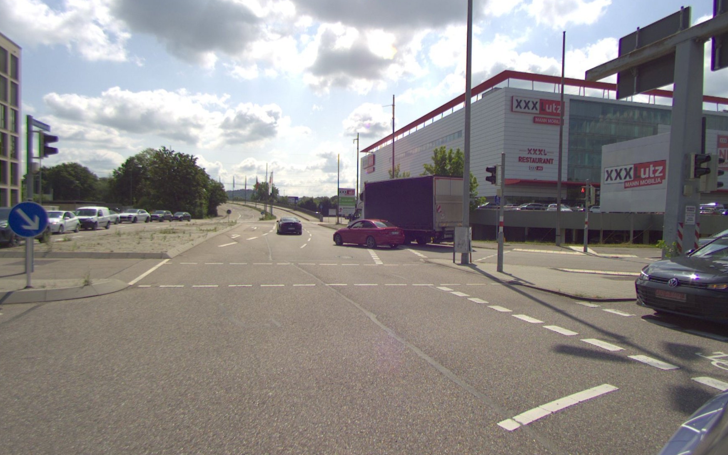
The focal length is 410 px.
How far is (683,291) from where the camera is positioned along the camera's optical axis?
243 inches

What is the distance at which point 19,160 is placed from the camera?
57.6m

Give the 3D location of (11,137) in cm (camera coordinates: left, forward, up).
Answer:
(4801, 5592, 1175)

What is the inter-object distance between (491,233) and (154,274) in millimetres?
34597

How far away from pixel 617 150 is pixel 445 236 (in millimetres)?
13340

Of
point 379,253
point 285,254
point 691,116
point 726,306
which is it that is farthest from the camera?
point 379,253

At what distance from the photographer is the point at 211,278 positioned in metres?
9.77

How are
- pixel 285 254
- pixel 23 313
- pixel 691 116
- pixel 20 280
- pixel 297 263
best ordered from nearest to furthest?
pixel 23 313, pixel 20 280, pixel 691 116, pixel 297 263, pixel 285 254

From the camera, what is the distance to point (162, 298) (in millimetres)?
7402

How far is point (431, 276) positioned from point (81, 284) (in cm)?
793

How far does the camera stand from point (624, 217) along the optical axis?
31590 mm

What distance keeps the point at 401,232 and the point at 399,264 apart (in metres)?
6.58

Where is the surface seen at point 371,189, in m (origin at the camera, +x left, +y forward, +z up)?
(-0.47, 25.69, 2.27)

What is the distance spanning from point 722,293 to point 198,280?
31.3ft

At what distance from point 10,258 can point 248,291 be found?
8.99 meters

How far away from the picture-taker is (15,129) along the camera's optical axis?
56.9 metres

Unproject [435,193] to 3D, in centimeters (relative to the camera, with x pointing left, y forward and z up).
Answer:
(-371, 2128, 170)

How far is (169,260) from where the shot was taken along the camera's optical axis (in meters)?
12.9

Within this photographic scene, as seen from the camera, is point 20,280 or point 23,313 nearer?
point 23,313

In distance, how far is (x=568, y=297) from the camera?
27.9 feet

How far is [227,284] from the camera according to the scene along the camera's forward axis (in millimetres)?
8946

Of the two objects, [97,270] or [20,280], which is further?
[97,270]

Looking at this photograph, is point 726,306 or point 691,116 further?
point 691,116
